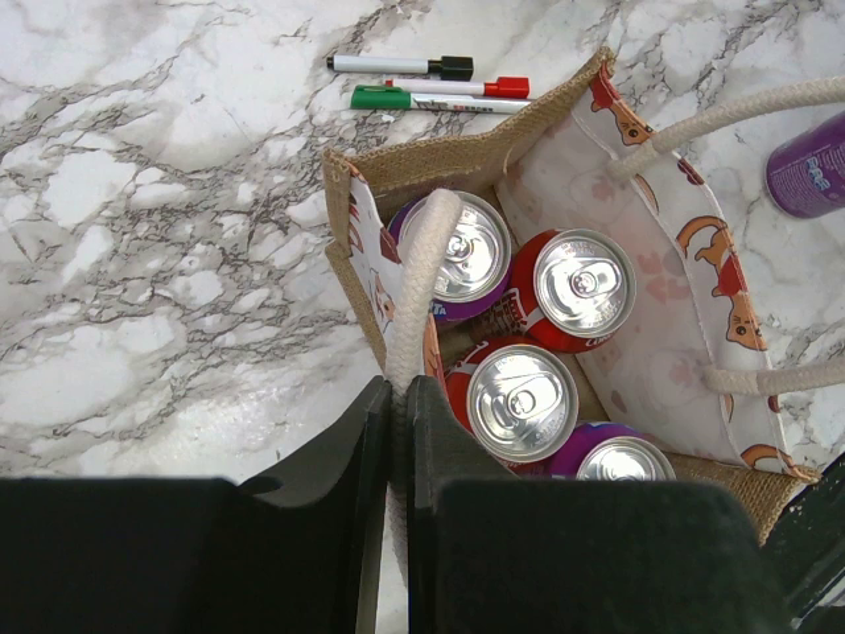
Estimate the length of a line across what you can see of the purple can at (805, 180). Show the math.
Actual size ≈ 6.3 cm
Edge pixels: (805, 132), (805, 217)
Apparent size = 217 - 132 = 85 px
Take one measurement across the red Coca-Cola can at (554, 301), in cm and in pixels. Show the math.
Actual size ≈ 5.7 cm
Edge pixels: (548, 348), (563, 231)
Apparent size = sqrt((563 - 548)^2 + (348 - 231)^2) = 118 px
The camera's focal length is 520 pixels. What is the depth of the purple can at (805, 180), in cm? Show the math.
Distance from the camera = focal length * actual size / apparent size = 520 * 6.3 / 85 = 38.5 cm
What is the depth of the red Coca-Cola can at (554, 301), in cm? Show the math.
Distance from the camera = focal length * actual size / apparent size = 520 * 5.7 / 118 = 25.1 cm
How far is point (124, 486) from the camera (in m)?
0.034
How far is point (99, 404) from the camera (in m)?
0.311
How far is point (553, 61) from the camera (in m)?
0.396
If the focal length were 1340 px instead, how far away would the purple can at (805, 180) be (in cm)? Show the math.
Distance from the camera = focal length * actual size / apparent size = 1340 * 6.3 / 85 = 99.3 cm
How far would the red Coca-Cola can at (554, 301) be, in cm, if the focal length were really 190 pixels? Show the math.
Distance from the camera = focal length * actual size / apparent size = 190 * 5.7 / 118 = 9.2 cm
